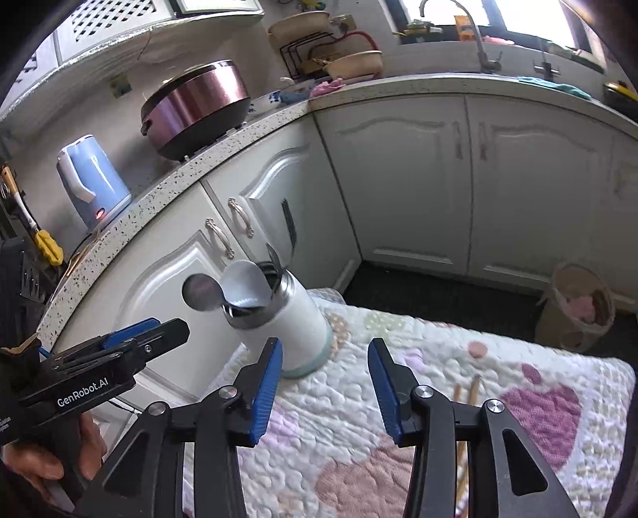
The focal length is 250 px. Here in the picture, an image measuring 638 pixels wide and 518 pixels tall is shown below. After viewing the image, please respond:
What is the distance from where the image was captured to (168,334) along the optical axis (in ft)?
0.464

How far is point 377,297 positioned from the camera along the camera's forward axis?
0.976 meters

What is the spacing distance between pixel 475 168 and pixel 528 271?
1.417ft

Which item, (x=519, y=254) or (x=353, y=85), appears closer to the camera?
(x=353, y=85)

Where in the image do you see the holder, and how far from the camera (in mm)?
(287, 323), 247 mm

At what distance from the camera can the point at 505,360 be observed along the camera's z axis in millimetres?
212

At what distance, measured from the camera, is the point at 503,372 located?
206 millimetres

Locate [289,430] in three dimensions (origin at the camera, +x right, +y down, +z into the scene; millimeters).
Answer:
(-37, 176, 254)

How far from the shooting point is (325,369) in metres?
0.301

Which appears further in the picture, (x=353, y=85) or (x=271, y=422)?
(x=353, y=85)

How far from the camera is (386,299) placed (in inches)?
37.71

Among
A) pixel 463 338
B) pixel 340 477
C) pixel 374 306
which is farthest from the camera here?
pixel 374 306

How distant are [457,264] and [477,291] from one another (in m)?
0.145

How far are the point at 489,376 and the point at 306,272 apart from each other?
0.624 metres

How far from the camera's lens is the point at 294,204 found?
669 mm

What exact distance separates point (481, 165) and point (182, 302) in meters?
0.803

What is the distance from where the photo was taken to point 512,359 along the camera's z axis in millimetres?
208

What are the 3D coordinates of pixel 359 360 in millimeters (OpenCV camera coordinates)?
(47, 96, 292)
